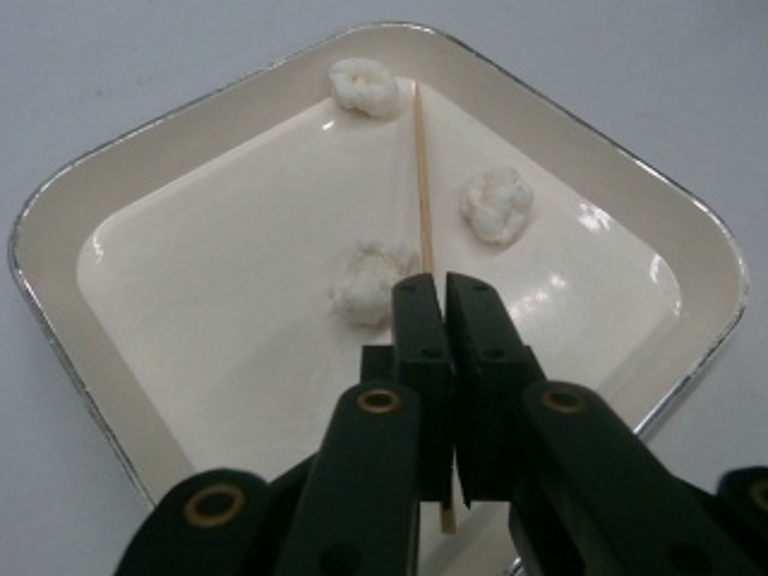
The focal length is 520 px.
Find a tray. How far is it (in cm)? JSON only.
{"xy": [183, 241], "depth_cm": 15.3}
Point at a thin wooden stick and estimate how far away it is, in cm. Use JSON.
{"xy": [416, 99], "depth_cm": 18.5}
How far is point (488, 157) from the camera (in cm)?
17.1
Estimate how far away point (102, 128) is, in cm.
18.1
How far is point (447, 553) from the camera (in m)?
0.11
